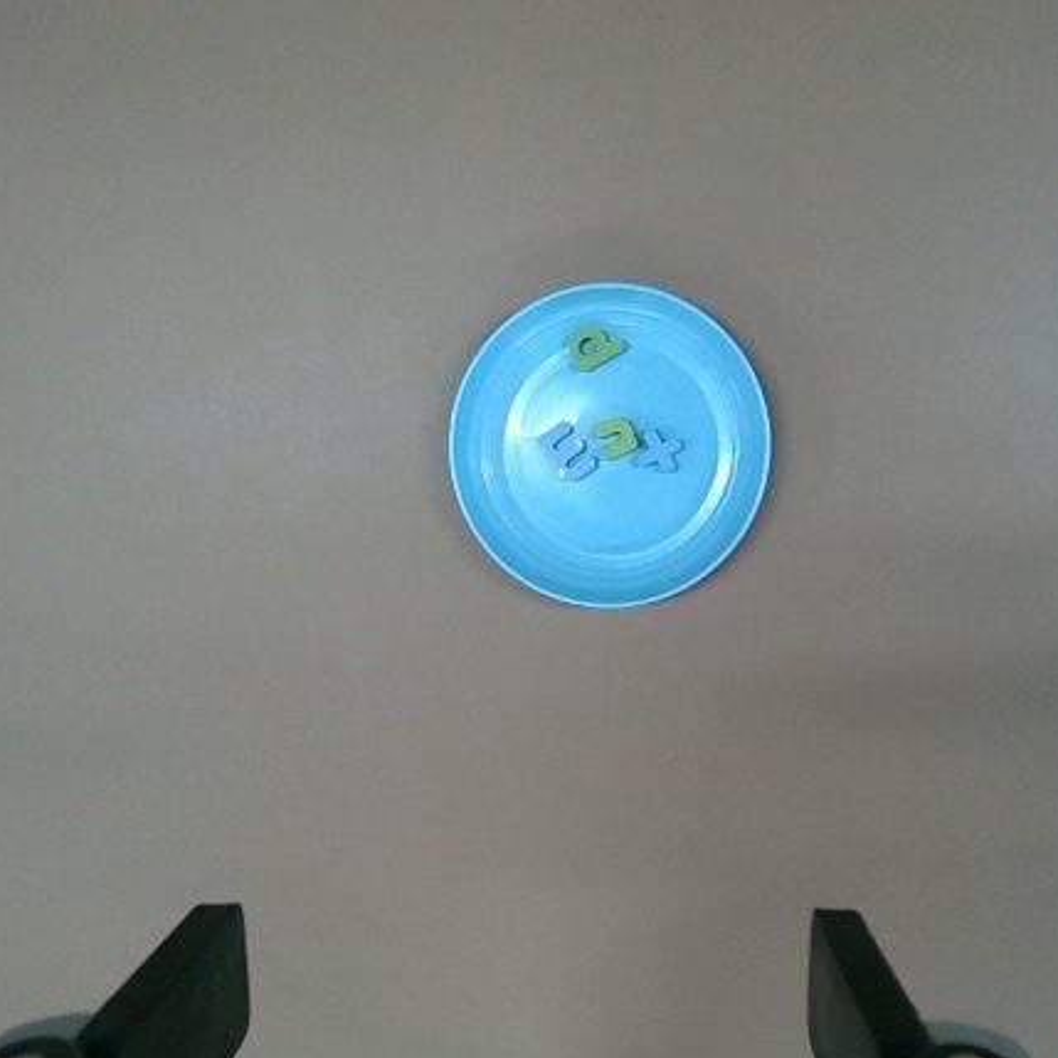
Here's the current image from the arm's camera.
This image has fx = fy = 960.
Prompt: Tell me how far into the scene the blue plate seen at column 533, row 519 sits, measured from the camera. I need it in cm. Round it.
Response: around 62 cm

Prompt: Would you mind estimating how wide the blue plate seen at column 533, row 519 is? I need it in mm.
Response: around 200 mm

